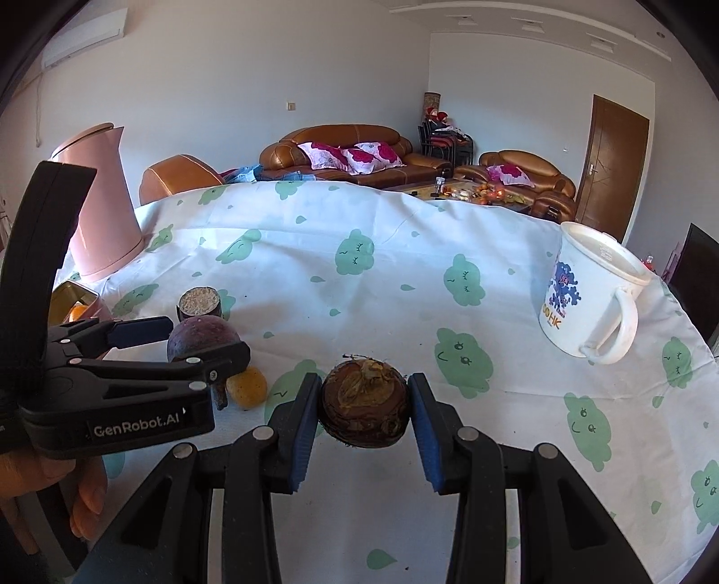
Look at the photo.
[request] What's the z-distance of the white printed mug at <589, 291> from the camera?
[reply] 159mm
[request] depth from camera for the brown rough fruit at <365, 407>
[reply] 99mm
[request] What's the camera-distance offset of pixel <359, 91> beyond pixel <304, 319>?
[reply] 2385mm
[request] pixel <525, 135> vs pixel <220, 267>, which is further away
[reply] pixel <525, 135>
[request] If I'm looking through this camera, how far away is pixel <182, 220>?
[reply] 345mm
